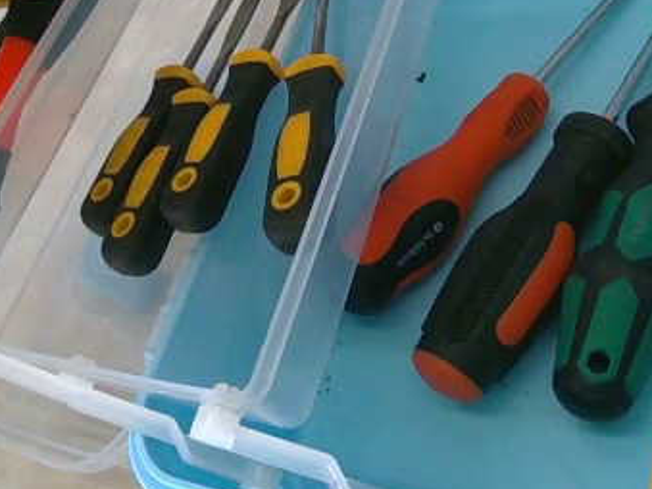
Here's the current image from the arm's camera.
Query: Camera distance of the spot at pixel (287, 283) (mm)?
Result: ~165 millimetres.
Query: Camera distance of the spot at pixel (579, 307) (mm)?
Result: ~203 millimetres.
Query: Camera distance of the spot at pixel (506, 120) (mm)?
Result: ~256 millimetres.
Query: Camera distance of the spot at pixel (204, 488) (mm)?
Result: ~177 millimetres.
